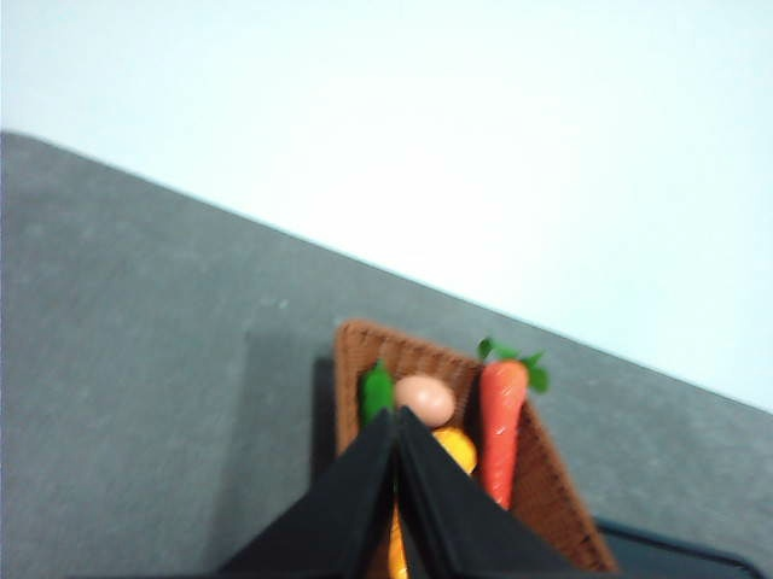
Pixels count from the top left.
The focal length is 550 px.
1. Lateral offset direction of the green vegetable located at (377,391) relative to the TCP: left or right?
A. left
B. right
A
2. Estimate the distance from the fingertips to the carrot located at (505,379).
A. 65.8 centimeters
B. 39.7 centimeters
B
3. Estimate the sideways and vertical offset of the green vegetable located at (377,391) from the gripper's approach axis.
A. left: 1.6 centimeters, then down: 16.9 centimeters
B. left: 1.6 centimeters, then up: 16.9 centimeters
A
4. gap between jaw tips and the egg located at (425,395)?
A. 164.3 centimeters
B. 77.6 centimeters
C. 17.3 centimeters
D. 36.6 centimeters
D
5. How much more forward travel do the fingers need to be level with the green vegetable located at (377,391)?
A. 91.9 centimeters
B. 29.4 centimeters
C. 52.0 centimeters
B
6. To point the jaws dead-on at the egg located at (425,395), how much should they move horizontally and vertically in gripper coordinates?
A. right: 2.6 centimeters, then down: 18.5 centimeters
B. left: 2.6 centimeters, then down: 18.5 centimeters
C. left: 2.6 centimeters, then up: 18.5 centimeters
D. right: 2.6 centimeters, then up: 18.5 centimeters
A
